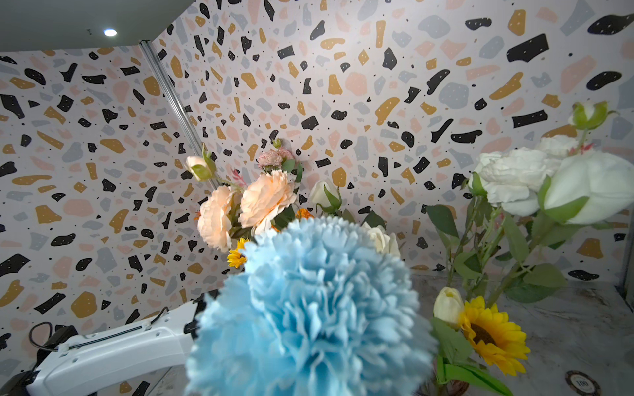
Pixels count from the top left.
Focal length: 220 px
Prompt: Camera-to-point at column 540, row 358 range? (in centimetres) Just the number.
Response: 43.0

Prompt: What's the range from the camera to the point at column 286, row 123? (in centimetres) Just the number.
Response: 72.8

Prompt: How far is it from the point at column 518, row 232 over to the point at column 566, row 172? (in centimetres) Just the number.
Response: 7.0

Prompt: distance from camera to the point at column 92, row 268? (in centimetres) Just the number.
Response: 66.4

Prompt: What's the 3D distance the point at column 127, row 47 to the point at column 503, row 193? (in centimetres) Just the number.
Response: 111.9

